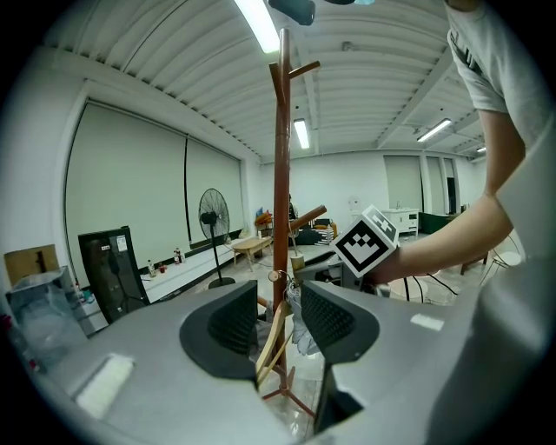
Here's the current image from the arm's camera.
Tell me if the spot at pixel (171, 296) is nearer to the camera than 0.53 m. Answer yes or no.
no

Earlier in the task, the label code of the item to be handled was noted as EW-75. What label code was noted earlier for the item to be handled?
The label code noted earlier was EW-75.

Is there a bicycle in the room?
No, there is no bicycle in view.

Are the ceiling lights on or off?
The ceiling lights are on.

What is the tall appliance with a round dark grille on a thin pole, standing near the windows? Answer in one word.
Fan

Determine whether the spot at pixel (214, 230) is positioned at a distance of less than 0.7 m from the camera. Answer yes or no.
no

